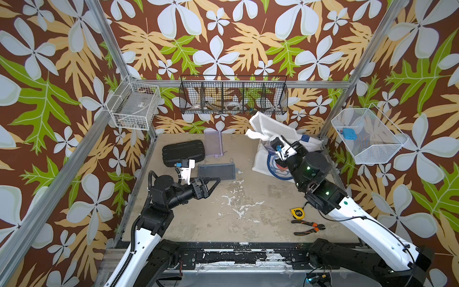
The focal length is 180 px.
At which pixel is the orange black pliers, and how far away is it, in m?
(316, 227), 0.840 m
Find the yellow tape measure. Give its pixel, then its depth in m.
(297, 213), 0.865 m
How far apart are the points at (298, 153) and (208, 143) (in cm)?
72.1
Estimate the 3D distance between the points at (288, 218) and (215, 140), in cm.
65.8
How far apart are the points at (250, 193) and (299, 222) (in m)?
0.27
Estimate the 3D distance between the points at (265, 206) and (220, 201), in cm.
23.5
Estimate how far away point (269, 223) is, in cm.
86.1
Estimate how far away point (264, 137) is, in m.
0.57
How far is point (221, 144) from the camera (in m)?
1.18
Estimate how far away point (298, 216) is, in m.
0.85
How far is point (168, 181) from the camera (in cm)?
53.0
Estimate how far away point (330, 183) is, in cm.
50.8
